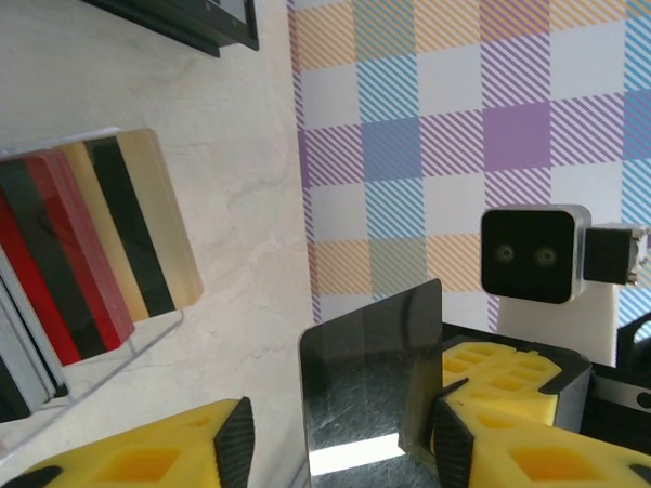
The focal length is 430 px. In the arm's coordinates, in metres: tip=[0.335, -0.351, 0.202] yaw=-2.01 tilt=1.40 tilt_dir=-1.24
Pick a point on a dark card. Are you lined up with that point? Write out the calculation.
Dark card: at (374, 379)
Spot straight below the gripper: (341, 421)
Gap right in the image: about 0.008 m
Gap up in the image: about 0.009 m
Image right, in the arm's axes = (cos(yaw), sin(yaw)) = (cos(-2.01), sin(-2.01)) = (-0.425, -0.905)
Image up, in the arm's axes = (-sin(yaw), cos(yaw)) = (0.905, -0.425)
Move = gap right * image right + gap up * image up = 0.008 * (-0.425, -0.905) + 0.009 * (0.905, -0.425) = (0.005, -0.011) m
Target = tip + move = (0.335, -0.351) + (0.005, -0.011) = (0.340, -0.362) m
Distance to move = sqrt(0.005^2 + (-0.011)^2) = 0.012 m
Lined up (within 0.02 m)? 0.012 < 0.02, so yes
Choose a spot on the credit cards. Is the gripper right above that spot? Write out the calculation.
Credit cards: at (76, 261)
Spot straight below the gripper: (341, 421)
Gap right in the image: about 0.035 m (measured in the arm's xy plane; from this camera angle, the point appears left of the landing spot)
Gap up in the image: about 0.056 m
Image right, in the arm's axes = (cos(yaw), sin(yaw)) = (cos(-2.01), sin(-2.01)) = (-0.425, -0.905)
Image up, in the arm's axes = (-sin(yaw), cos(yaw)) = (0.905, -0.425)
Move = gap right * image right + gap up * image up = 0.035 * (-0.425, -0.905) + 0.056 * (0.905, -0.425) = (0.036, -0.055) m
Target = tip + move = (0.335, -0.351) + (0.036, -0.055) = (0.371, -0.406) m
Distance to move = sqrt(0.036^2 + (-0.055)^2) = 0.066 m
Lined up (within 0.02 m)? 0.066 >= 0.02, so no
